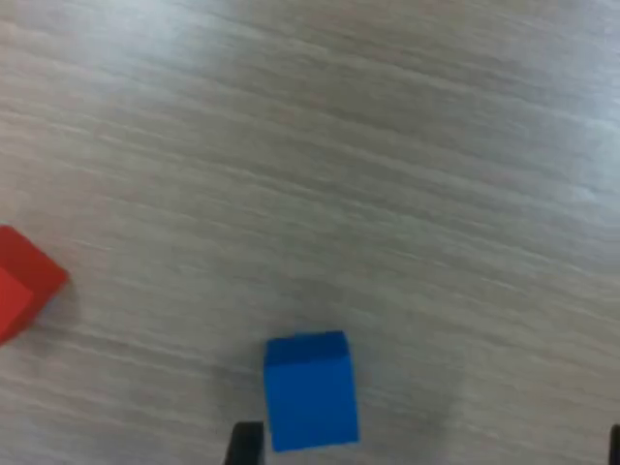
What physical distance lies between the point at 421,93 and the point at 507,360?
90 millimetres

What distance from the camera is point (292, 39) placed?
0.583 feet

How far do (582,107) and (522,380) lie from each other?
88 mm

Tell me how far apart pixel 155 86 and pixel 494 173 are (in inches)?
4.21

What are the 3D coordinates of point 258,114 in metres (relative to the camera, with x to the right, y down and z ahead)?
(-0.016, -0.037, 0.181)

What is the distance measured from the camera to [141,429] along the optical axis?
0.196 meters

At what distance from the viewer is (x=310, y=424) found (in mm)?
169

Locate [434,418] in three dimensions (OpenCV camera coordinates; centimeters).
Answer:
(4.1, 6.0, 19.5)

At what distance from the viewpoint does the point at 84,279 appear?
0.618ft

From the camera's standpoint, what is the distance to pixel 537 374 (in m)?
0.193

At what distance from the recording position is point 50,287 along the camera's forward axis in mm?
174

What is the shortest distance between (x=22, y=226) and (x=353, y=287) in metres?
0.105

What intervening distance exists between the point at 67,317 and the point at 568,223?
160 millimetres

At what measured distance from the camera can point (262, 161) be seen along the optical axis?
0.600 ft

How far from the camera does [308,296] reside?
0.621 feet

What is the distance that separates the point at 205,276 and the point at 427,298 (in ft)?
0.233

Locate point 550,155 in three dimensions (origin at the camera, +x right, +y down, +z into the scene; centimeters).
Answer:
(7.4, -2.4, 18.3)

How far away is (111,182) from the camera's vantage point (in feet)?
0.603
